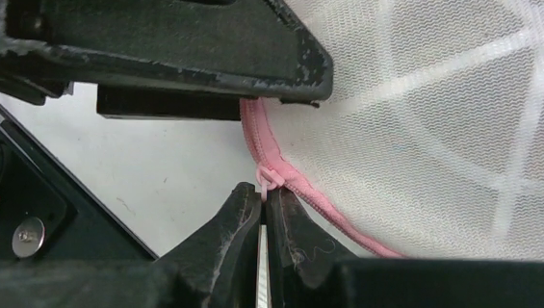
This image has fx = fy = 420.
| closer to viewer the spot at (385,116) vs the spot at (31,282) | spot at (31,282) |
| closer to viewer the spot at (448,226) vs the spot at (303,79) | spot at (303,79) |
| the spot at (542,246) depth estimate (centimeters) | 15.1 |
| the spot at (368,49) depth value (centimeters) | 14.2 |
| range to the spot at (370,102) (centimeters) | 14.4 |
